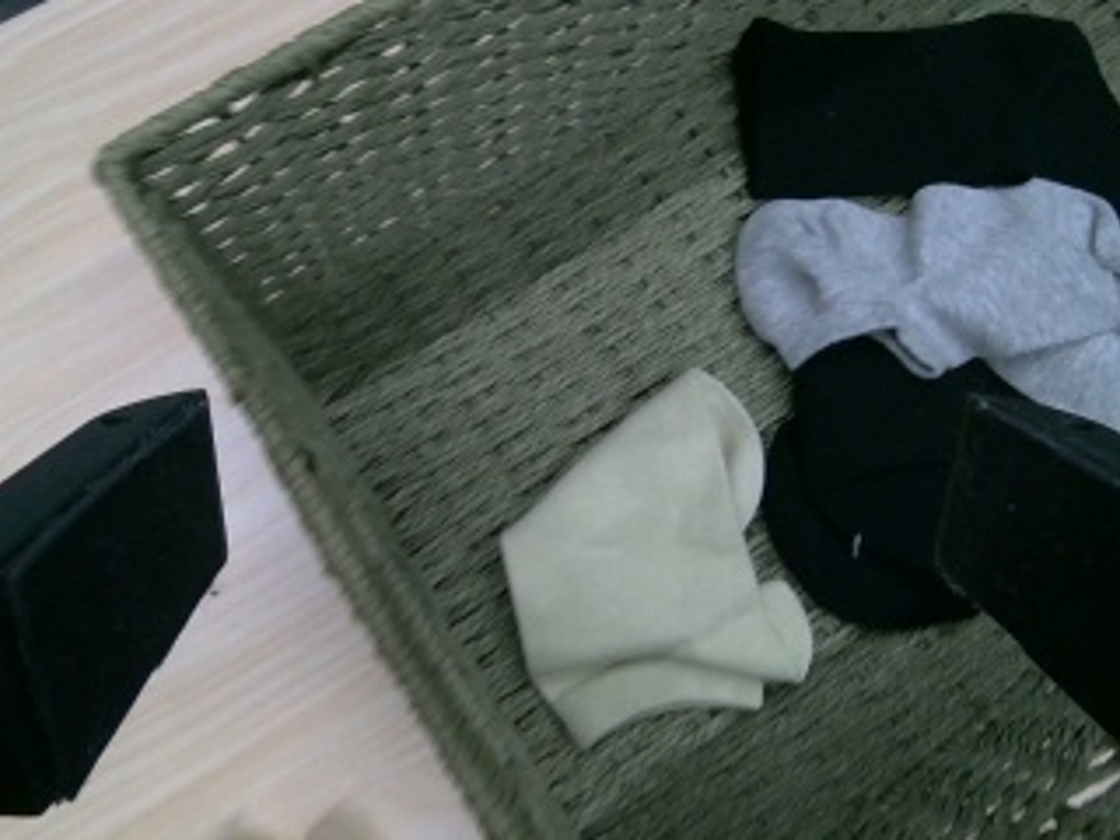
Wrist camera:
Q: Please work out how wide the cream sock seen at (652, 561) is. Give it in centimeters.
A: roughly 7.7 centimeters
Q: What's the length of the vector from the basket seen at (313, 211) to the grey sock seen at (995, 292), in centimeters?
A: approx 23.1 centimeters
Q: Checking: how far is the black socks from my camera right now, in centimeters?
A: Looks like 29.9 centimeters.
